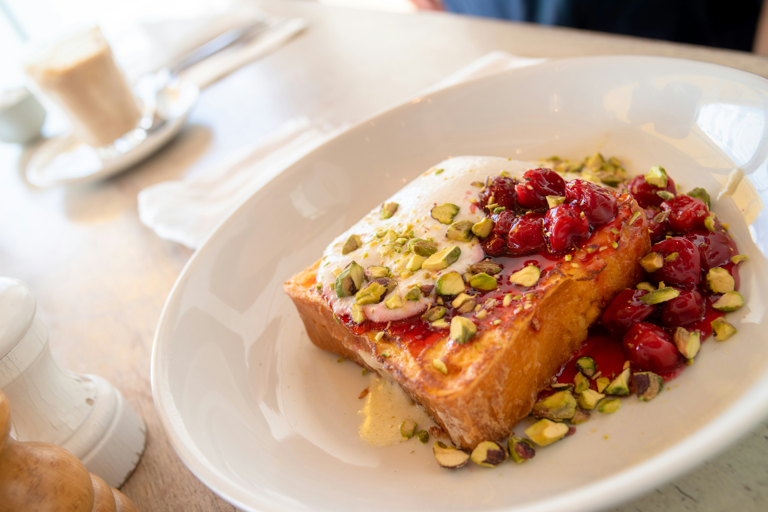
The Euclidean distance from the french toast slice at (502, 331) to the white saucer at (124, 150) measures 14 in.
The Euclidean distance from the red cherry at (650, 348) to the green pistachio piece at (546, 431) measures 2 in.
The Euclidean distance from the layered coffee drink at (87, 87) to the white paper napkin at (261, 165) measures 6 in.
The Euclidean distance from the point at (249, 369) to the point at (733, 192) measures 8 in.
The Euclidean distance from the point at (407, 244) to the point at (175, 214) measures 7 in.
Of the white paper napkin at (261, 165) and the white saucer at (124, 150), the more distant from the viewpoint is the white saucer.
